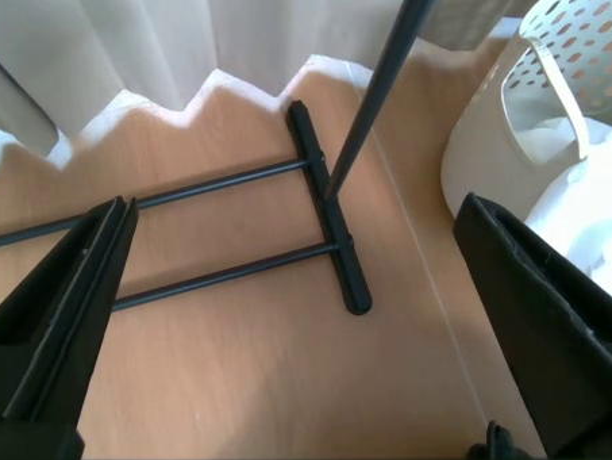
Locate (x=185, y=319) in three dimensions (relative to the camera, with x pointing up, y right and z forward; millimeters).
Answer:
(-149, -200, 718)

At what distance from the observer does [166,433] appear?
2.155 ft

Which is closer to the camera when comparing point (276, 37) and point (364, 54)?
point (276, 37)

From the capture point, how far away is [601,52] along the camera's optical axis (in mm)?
746

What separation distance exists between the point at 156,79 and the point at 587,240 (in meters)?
0.63

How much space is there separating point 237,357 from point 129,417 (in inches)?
7.46

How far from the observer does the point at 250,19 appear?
689 mm

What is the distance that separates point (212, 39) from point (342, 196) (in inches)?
13.90

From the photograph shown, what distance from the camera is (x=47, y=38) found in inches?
22.32

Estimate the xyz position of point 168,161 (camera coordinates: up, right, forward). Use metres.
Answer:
(0.127, -0.256, 0.803)

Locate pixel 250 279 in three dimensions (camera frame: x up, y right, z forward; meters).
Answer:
(-0.084, -0.096, 0.752)

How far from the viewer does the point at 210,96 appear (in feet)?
2.77

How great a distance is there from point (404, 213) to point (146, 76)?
50.1 cm

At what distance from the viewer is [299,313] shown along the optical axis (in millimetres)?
742

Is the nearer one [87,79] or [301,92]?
[87,79]

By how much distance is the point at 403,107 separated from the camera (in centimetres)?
89.1

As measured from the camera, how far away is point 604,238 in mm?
477

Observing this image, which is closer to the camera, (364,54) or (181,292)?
(181,292)

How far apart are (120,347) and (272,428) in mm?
275

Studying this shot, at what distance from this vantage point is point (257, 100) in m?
0.86

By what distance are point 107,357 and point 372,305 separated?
440mm
